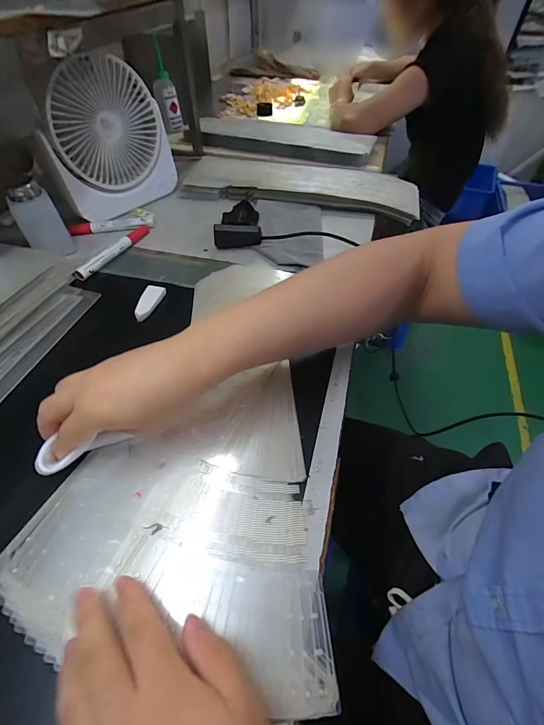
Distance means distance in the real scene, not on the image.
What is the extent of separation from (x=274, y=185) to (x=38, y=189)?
0.358 m

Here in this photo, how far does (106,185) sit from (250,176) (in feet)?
0.827

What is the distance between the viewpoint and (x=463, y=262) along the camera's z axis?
0.900 feet

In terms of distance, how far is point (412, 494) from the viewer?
47.3 centimetres

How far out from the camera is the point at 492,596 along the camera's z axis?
267 mm

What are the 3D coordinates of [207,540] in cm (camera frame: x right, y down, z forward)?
(-4.9, 13.5, 25.2)

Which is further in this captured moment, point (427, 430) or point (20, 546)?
point (427, 430)

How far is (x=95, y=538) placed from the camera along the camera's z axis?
0.257 metres

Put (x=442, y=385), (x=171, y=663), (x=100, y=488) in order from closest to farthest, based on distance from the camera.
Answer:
(x=171, y=663) < (x=100, y=488) < (x=442, y=385)

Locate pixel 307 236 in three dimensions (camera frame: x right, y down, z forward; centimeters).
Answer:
(5.3, -19.0, 50.6)

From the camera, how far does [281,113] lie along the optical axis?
105.3 centimetres

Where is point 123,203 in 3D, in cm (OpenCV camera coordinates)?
(-25.5, -27.2, 57.4)

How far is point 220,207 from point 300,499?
1.665ft

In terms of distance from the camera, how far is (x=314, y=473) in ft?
0.954

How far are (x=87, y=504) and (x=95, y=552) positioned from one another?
3.9cm

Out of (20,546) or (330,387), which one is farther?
(330,387)

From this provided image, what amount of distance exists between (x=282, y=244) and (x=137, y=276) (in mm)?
217

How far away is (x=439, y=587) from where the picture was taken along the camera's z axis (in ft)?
1.099

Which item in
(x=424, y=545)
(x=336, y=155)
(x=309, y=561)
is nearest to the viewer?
(x=309, y=561)

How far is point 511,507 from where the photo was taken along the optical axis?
0.279m

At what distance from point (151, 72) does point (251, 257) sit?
0.597 meters

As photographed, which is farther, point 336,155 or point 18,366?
point 336,155

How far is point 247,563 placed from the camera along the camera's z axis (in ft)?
0.804
